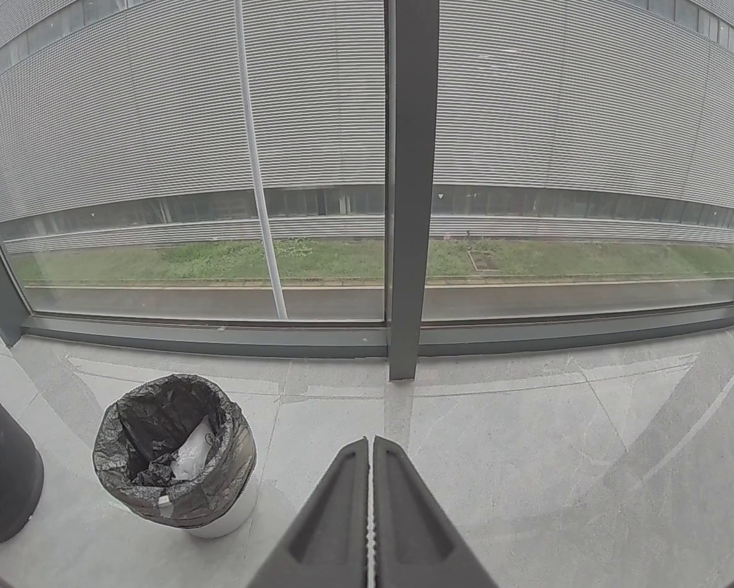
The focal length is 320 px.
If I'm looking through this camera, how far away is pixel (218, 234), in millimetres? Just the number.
754
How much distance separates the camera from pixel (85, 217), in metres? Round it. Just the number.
0.72
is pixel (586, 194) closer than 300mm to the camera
no
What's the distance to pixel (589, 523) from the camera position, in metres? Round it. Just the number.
0.46
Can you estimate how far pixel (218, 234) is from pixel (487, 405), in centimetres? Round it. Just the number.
78
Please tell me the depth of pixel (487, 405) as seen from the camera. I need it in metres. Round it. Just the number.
0.71
